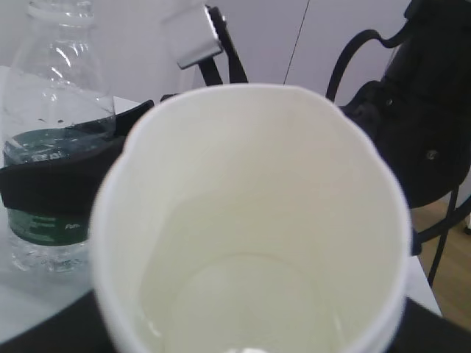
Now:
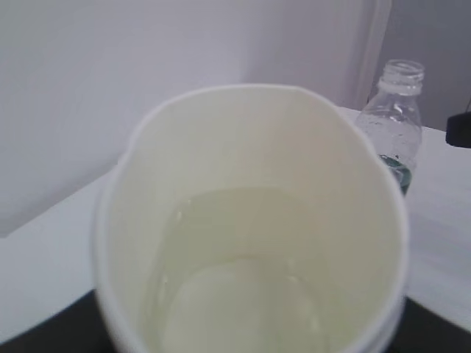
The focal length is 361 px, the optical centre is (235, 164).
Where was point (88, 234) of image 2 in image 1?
out of view
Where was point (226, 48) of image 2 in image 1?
out of view
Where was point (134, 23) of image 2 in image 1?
out of view
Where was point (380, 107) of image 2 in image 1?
[34, 44]
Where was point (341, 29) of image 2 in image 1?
[145, 27]
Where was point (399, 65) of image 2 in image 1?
out of view
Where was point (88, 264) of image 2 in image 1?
out of view
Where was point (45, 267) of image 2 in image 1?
out of view
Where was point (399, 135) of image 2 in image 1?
[73, 91]
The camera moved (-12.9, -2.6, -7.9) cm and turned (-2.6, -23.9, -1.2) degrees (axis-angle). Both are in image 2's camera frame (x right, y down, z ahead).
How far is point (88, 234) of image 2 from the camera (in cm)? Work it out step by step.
In image 1: out of view, so can't triangulate
Depth ~ 35.8 cm
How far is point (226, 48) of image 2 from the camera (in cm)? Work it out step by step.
In image 1: out of view, so can't triangulate
Depth ~ 58.3 cm
